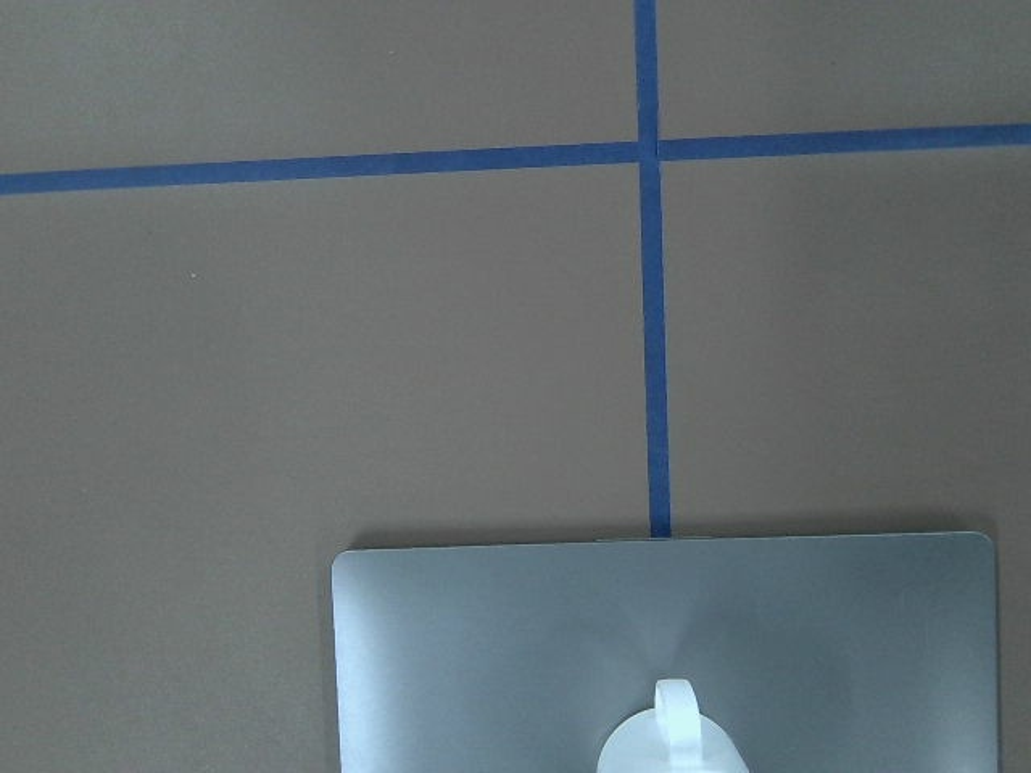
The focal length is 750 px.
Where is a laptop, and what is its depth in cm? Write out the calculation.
Pixel: (532, 646)
Endpoints: (335, 660), (995, 651)
Size in pixels = √((995 - 335)² + (660 - 651)²) = 660 px
Physical size ≈ 30.2 cm
Depth = focal length · physical size / size in pixels = 750 · 30.2 / 660 = 34.3 cm
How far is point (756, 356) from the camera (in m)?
0.347
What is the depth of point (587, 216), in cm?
35.0
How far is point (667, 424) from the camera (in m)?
0.351
